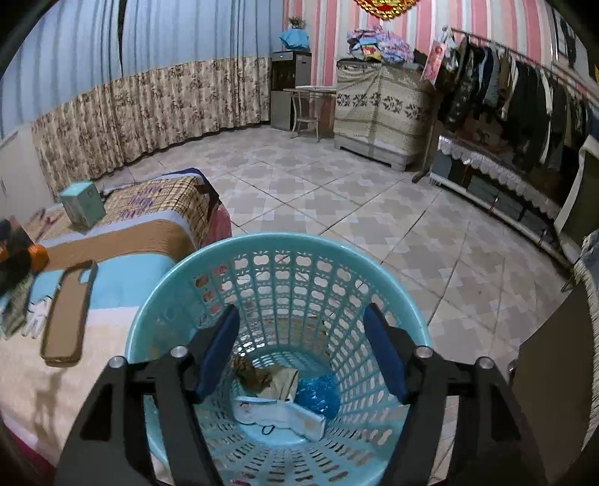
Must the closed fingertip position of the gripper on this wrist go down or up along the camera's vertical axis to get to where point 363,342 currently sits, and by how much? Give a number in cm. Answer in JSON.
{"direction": "down", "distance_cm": 7.6}

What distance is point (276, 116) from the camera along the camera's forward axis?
2524mm

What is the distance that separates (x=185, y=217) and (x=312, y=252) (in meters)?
0.22

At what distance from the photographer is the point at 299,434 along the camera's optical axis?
0.804ft

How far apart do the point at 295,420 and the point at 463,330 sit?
2.436ft

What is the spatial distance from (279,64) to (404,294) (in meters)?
2.88

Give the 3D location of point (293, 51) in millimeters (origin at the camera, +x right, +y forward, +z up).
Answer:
(-79, 1872, 2137)

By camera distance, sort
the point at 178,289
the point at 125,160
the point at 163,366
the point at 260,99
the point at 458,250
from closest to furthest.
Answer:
the point at 163,366 → the point at 178,289 → the point at 458,250 → the point at 125,160 → the point at 260,99

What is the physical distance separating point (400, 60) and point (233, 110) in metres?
1.96

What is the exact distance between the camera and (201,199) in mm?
424

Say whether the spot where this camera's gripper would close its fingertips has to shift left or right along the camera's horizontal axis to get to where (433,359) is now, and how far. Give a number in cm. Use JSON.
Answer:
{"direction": "right", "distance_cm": 4.6}

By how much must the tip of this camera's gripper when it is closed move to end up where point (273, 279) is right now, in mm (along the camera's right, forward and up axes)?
(-33, 138, -3)

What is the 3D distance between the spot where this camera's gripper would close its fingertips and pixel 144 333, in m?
0.14

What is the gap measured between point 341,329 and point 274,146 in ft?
6.63

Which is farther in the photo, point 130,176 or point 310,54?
point 310,54

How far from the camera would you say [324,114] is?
2.22m

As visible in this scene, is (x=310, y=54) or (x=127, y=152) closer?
(x=127, y=152)

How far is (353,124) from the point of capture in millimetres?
1740

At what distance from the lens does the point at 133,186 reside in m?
0.38

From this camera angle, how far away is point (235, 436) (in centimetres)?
21.6

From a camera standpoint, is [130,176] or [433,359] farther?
[130,176]

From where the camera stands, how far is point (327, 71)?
205.5 cm

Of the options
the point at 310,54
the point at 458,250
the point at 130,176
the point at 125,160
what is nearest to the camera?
the point at 458,250

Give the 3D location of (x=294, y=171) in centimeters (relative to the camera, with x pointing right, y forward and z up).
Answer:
(-4.2, 157.1, 52.4)

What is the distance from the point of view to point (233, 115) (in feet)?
7.78

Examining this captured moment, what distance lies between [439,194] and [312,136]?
1.49 m

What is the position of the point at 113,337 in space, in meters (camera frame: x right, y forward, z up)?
(-0.178, 0.153, -0.088)
